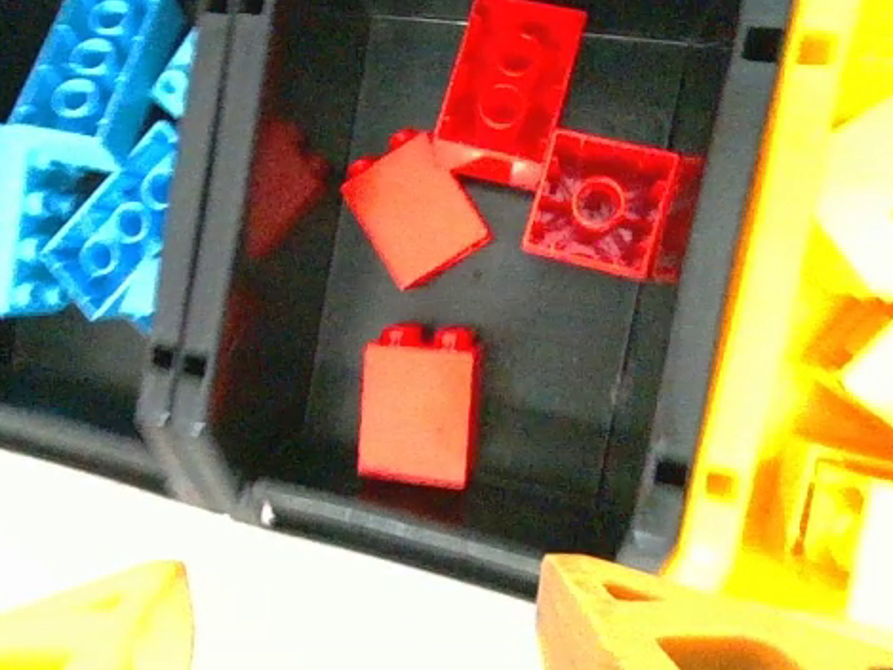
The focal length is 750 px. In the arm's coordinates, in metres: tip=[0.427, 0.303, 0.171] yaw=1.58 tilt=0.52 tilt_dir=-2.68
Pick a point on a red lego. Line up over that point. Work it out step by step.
Red lego: at (419, 383)
Going straight down, the gripper lands at: (466, 444)
Error right in the image ≈ -0.013 m
Error up in the image ≈ 0.017 m
Image right, in the arm's axes = (cos(yaw), sin(yaw)) = (cos(1.58), sin(1.58)) = (-0.009, 1.000)
Image up, in the arm's axes = (-sin(yaw), cos(yaw)) = (-1.000, -0.009)
Move = error right × image right + error up × image up = -0.013 × (-0.009, 1.000) + 0.017 × (-1.000, -0.009) = (-0.017, -0.013) m
New position = tip + move = (0.427, 0.303) + (-0.017, -0.013) = (0.410, 0.290) m
Length of the move = √((-0.017)² + (-0.013)²) = 0.021 m
Already lined up (within 0.02 m)? 0.021 ≥ 0.02, so no
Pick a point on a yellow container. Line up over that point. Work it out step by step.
Yellow container: at (829, 440)
Going straight down, the gripper lands at: (466, 444)
Error right in the image ≈ 0.100 m
Error up in the image ≈ -0.001 m
Image right, in the arm's axes = (cos(yaw), sin(yaw)) = (cos(1.58), sin(1.58)) = (-0.009, 1.000)
Image up, in the arm's axes = (-sin(yaw), cos(yaw)) = (-1.000, -0.009)
Move = error right × image right + error up × image up = 0.100 × (-0.009, 1.000) + (-0.001) × (-1.000, -0.009) = (0.000, 0.100) m
New position = tip + move = (0.427, 0.303) + (0.000, 0.100) = (0.427, 0.403) m
Length of the move = √(0.000² + 0.100²) = 0.100 m
Already lined up (within 0.02 m)? 0.100 ≥ 0.02, so no
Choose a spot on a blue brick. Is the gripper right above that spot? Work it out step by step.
Blue brick: at (119, 25)
Going straight down, the gripper lands at: (466, 444)
Error right in the image ≈ -0.111 m
Error up in the image ≈ 0.133 m
Image right, in the arm's axes = (cos(yaw), sin(yaw)) = (cos(1.58), sin(1.58)) = (-0.009, 1.000)
Image up, in the arm's axes = (-sin(yaw), cos(yaw)) = (-1.000, -0.009)
Move = error right × image right + error up × image up = -0.111 × (-0.009, 1.000) + 0.133 × (-1.000, -0.009) = (-0.132, -0.112) m
New position = tip + move = (0.427, 0.303) + (-0.132, -0.112) = (0.295, 0.191) m
Length of the move = √((-0.132)² + (-0.112)²) = 0.173 m
Lined up (within 0.02 m)? 0.173 ≥ 0.02, so no
